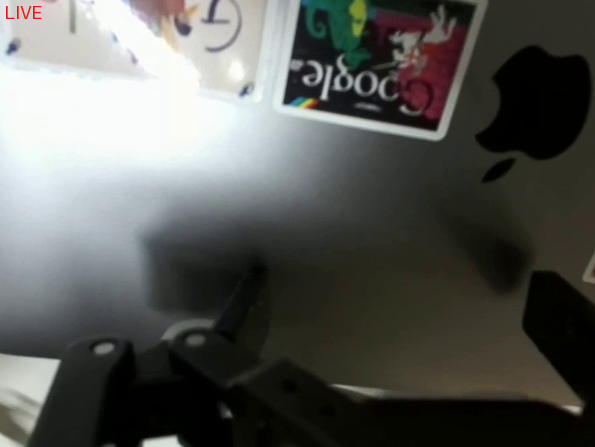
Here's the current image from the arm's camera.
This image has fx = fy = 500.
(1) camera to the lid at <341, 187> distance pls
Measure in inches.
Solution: 5.9
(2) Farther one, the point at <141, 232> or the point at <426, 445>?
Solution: point at <141, 232>
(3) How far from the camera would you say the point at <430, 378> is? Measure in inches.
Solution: 7.1
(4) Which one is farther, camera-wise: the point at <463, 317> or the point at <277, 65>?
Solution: point at <463, 317>
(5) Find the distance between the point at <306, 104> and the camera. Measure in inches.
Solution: 5.5
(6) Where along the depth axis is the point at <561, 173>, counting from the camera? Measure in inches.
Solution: 5.9
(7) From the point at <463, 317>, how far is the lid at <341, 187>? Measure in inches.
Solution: 2.6
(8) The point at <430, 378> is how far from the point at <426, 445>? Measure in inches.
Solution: 4.5
